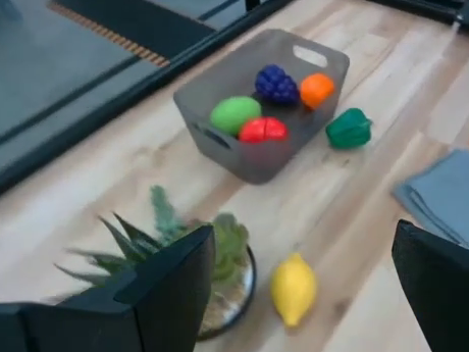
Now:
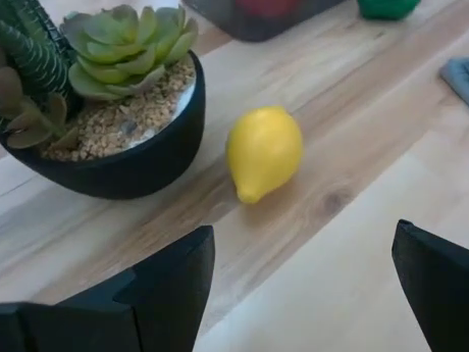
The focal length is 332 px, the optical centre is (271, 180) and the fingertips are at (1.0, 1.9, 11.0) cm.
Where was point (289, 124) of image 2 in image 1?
[305, 269]
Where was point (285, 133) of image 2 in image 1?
[305, 279]
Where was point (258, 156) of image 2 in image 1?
[291, 297]
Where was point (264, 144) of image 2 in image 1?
[293, 288]
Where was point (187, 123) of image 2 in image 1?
[251, 292]
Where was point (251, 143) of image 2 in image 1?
[285, 288]
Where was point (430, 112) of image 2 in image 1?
[389, 226]
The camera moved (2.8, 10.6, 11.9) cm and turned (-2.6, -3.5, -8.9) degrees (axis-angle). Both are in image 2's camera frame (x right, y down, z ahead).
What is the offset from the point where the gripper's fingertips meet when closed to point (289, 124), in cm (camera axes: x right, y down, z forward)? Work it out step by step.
Same point in image 1: (305, 269)
Lens distortion: small
With the camera's turn undone = (305, 269) rotated by (2.6, 3.5, 8.9) degrees = (312, 259)
Shift in y = 259 - 124 = 135 px
Pixels from centre = 259 - 180 = 79 px
Depth = (focal length · move down - pixels from centre · move ahead) / shift = (332 · 10.6 - 79 · 11.9) / 135 = (3519.2 - 940.1) / 135 = 2579.1 / 135 = 19.1 cm
Right of the camera = (x - centre x) · depth / focal length = (289 - 271) · 19.1 / 332 = 1.0 cm
Down from the camera = (y - centre y) · depth / focal length = (124 - 180) · 19.1 / 332 = -3.2 cm
Offset = (right, down, depth) - fingertips = (1.0, -3.2, 19.1) - (1.0, 1.9, 11.0) = (0.0, -5.1, 8.1) cm
Between the fingers? no
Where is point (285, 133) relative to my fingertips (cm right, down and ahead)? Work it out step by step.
Same point in image 1: (305, 279)
Lens distortion: small
With the camera's turn undone = (305, 279) rotated by (2.6, 3.5, 8.9) degrees = (310, 269)
Shift in y = 269 - 133 = 136 px
Pixels from centre = 269 - 180 = 89 px
Depth = (focal length · move down - pixels from centre · move ahead) / shift = (332 · 10.6 - 89 · 11.9) / 136 = (3519.2 - 1059.1) / 136 = 2460.1 / 136 = 18.1 cm
Right of the camera = (x - centre x) · depth / focal length = (285 - 271) · 18.1 / 332 = 0.8 cm
Down from the camera = (y - centre y) · depth / focal length = (133 - 180) · 18.1 / 332 = -2.6 cm
Offset = (right, down, depth) - fingertips = (0.8, -2.6, 18.1) - (1.0, 1.9, 11.0) = (-0.2, -4.5, 7.1) cm
Between the fingers? no
